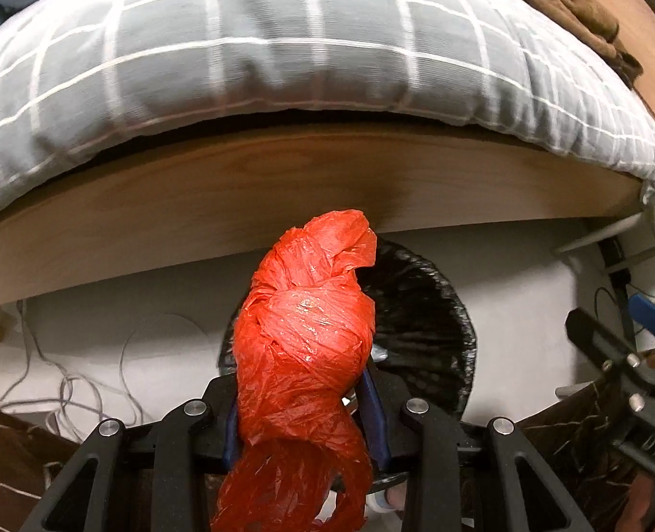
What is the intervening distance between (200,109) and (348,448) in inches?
5.82

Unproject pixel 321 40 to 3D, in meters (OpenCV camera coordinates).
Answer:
(0.000, -0.102, 0.104)

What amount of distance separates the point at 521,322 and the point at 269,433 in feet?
2.517

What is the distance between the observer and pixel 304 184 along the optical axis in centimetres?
22.2

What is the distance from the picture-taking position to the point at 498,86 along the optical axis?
0.430 feet

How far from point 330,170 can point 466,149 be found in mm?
116

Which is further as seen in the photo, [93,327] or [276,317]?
[93,327]

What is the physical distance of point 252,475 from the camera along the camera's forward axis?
70 mm

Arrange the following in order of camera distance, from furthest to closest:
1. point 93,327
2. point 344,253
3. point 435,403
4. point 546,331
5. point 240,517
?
point 546,331
point 93,327
point 435,403
point 344,253
point 240,517

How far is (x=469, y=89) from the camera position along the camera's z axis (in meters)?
0.130

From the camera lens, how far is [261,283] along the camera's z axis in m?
0.108

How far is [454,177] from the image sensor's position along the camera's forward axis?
0.253 metres

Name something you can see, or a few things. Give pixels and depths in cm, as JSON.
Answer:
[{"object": "knotted red plastic bag", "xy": [307, 343], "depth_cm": 8.4}, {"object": "black liner", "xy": [432, 314], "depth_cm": 35.2}]

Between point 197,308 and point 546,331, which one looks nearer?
point 197,308

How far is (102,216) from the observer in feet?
0.587

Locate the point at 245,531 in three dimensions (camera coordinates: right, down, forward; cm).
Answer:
(-2.5, 8.8, 6.5)

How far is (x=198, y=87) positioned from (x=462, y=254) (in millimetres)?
672

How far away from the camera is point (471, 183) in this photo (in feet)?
0.881
